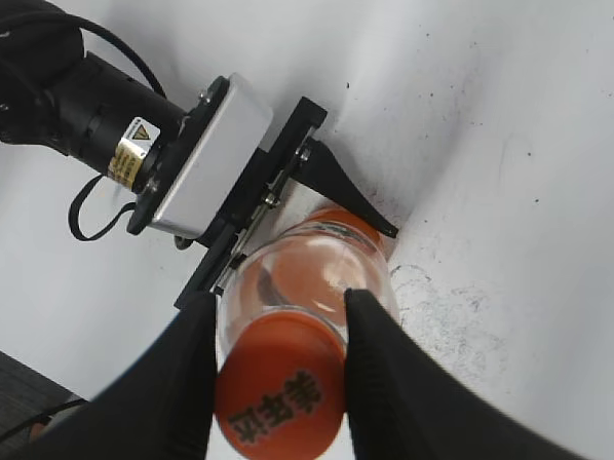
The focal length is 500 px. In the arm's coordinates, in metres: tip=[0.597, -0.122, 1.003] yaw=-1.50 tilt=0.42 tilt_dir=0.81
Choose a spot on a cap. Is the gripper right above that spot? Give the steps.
Cap: pixel (280, 390)
Where the gripper would land: (282, 333)
Error right in the picture: about 0.005 m
Error up in the picture: about -0.006 m
Picture right, in the arm's axes = (cos(yaw), sin(yaw)) = (cos(-1.50), sin(-1.50)) = (0.071, -0.997)
Picture up, in the arm's axes = (-sin(yaw), cos(yaw)) = (0.997, 0.071)
Move = error right * picture right + error up * picture up = 0.005 * (0.071, -0.997) + (-0.006) * (0.997, 0.071) = (-0.006, -0.005) m
Goal = tip + move = (0.597, -0.122) + (-0.006, -0.005) = (0.591, -0.127) m
Length of the move = sqrt((-0.006)^2 + (-0.005)^2) = 0.008 m
Lined up (within 0.02 m)? 0.008 < 0.02, so yes
